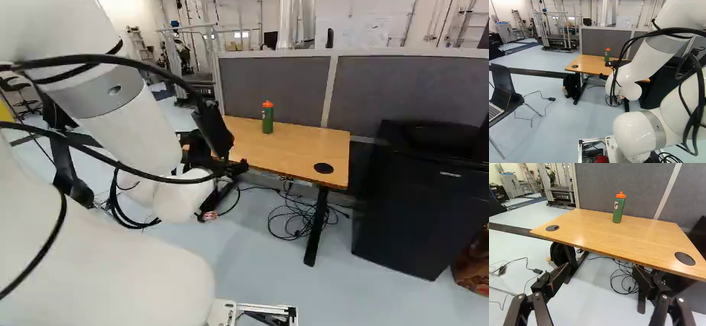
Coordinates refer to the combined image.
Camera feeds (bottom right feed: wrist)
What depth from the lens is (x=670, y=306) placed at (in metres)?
0.099

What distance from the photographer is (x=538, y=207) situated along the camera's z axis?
3.121m

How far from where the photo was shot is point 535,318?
72.0cm

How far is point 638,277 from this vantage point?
0.152 m

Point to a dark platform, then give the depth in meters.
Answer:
(553,194), 2.772 meters

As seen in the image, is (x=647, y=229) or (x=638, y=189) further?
(x=638, y=189)

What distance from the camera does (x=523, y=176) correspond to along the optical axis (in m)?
4.328

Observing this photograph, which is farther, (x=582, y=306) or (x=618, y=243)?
(x=582, y=306)

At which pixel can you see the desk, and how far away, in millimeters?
[591, 234], 545 millimeters

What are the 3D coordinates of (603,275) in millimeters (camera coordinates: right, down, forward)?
(39, 367, 1064)

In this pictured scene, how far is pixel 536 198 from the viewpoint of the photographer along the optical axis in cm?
409.8

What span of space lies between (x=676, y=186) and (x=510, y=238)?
104.85 inches

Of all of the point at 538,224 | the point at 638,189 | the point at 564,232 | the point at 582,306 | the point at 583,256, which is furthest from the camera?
the point at 538,224

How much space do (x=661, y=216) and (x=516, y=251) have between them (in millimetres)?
2128

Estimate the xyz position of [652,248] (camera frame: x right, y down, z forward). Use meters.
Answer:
(0.297, 0.004, 0.457)

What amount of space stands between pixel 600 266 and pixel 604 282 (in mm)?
250

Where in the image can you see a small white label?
(616, 204)

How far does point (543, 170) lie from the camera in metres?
2.472

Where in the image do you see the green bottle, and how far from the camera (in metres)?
(618, 214), 0.641 metres

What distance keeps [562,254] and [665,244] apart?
37.81 inches

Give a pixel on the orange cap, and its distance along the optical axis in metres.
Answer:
[620,195], 0.564 metres

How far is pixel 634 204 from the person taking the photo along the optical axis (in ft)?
2.560
